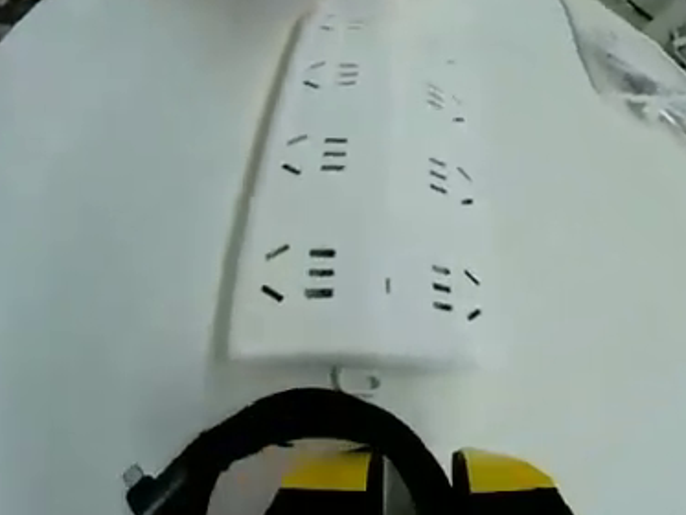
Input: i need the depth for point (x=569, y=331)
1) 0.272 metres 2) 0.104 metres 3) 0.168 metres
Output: 3
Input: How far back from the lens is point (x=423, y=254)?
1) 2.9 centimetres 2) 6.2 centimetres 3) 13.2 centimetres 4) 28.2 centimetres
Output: 3
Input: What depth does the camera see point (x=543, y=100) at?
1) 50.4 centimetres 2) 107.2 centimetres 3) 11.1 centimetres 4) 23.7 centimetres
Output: 4
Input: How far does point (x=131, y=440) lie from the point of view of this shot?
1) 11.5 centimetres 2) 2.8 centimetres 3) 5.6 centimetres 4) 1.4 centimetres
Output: 1
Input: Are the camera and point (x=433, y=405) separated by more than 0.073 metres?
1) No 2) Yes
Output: 2
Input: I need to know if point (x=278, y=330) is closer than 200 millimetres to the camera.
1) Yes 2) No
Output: 1
